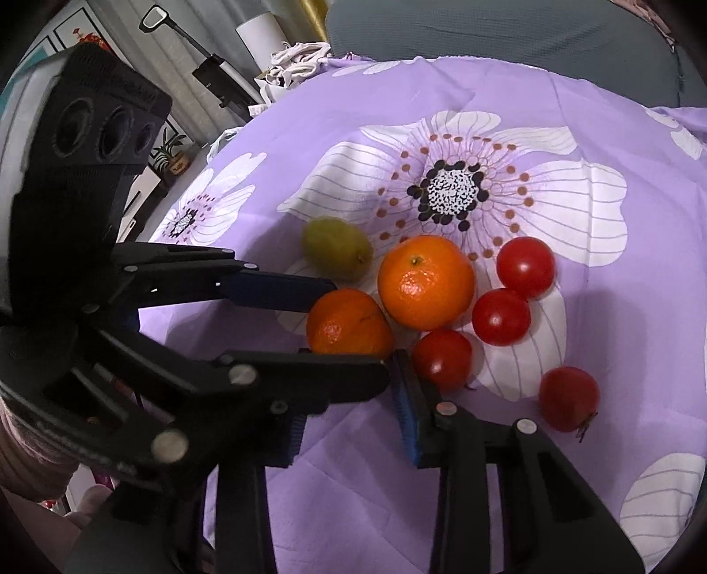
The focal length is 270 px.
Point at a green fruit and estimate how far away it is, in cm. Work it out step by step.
Location: (337, 247)
Opposite edges: (302, 244), (372, 253)
Size in the image = sqrt((372 - 302)^2 + (253 - 244)^2) = 71 px
True size ≈ 4.2 cm
Depth = focal length * true size / size in the image = 270 * 4.2 / 71 = 16.0 cm
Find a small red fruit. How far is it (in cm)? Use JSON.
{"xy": [442, 353], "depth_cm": 10.6}
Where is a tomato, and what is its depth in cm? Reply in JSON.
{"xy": [499, 313], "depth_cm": 10.7}
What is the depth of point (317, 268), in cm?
15.9
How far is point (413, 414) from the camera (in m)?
0.074
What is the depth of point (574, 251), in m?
0.115
